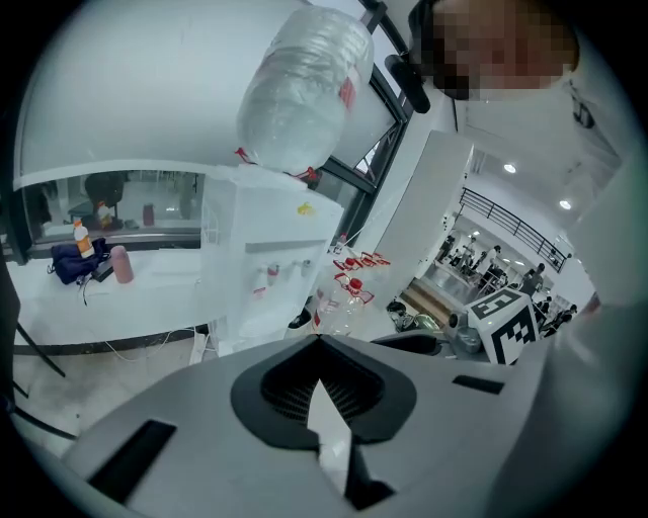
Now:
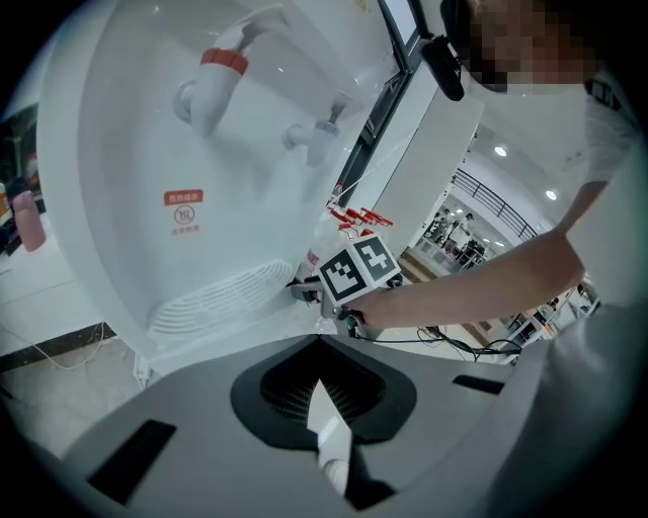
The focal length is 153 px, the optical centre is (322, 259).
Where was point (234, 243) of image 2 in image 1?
[273, 300]
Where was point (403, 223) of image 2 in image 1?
[401, 261]
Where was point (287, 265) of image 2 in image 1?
[295, 307]
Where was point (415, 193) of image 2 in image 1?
[411, 235]
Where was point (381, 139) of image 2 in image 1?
[381, 187]
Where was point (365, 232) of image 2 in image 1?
[352, 281]
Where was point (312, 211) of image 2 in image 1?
[308, 284]
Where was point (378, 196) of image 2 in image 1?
[378, 240]
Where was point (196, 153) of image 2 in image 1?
[263, 278]
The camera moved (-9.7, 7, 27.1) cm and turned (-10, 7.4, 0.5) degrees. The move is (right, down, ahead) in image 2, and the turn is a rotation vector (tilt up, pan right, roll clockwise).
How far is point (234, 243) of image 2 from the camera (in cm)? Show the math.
In image 1: (273, 300)
Lens distortion: too large to triangulate
Depth ≈ 17.4 cm
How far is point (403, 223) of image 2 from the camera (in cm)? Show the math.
In image 1: (401, 261)
Lens distortion: too large to triangulate
Depth ≈ 117.8 cm
